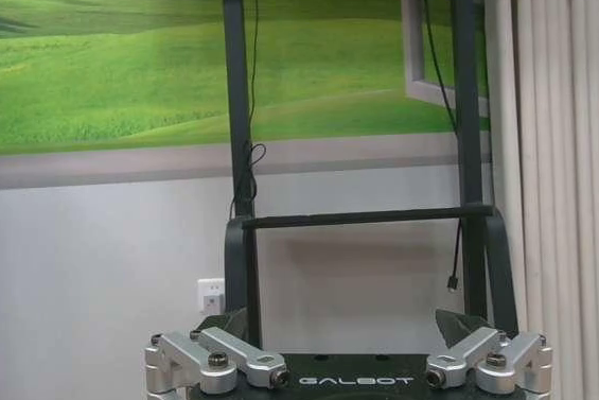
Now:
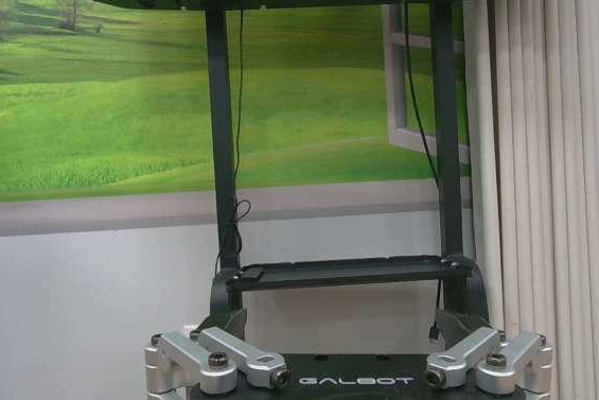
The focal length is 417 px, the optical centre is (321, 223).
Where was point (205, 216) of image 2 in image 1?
[220, 169]
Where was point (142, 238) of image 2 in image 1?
[157, 190]
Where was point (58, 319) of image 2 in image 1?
[74, 272]
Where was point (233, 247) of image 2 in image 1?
[248, 192]
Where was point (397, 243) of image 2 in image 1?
[414, 198]
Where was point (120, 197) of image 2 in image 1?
[135, 150]
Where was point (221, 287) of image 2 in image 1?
[235, 229]
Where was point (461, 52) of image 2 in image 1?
[481, 2]
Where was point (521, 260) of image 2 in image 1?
[543, 209]
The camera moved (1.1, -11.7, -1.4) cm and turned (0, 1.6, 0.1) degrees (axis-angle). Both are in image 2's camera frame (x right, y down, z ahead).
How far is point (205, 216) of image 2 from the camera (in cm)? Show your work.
Same point in image 1: (220, 169)
Lens distortion: small
Without the rotation = (220, 169) rotated by (0, -1.6, -0.1) degrees = (207, 169)
Parallax in y = 169 − 216 = -47 px
Pixels from centre = 169 − 223 = -54 px
Depth = (focal length × move down − pixels from centre × move ahead) / parallax = (417 × (-11.7) − (-54) × (-1.4)) / (-47) = (-4878.9 − 75.6) / (-47) = -4954.5 / (-47) = 105.4 cm
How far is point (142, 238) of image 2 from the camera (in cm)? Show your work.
Same point in image 1: (157, 190)
Lens distortion: small
Without the rotation = (157, 190) rotated by (0, -1.6, -0.1) degrees = (143, 190)
Parallax in y = 190 − 238 = -48 px
Pixels from centre = 190 − 223 = -33 px
Depth = (focal length × move down − pixels from centre × move ahead) / parallax = (417 × (-11.7) − (-33) × (-1.4)) / (-48) = (-4878.9 − 46.2) / (-48) = -4925.1 / (-48) = 102.6 cm
